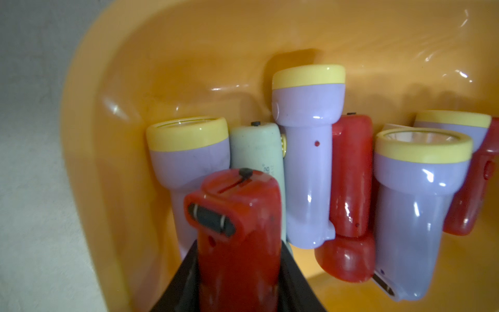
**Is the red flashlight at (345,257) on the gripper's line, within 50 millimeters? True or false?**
False

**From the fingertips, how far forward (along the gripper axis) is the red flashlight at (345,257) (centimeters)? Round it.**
~2 centimeters

